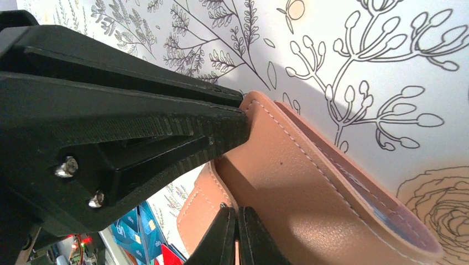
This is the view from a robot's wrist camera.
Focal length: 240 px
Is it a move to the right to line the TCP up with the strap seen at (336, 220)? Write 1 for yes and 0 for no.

1

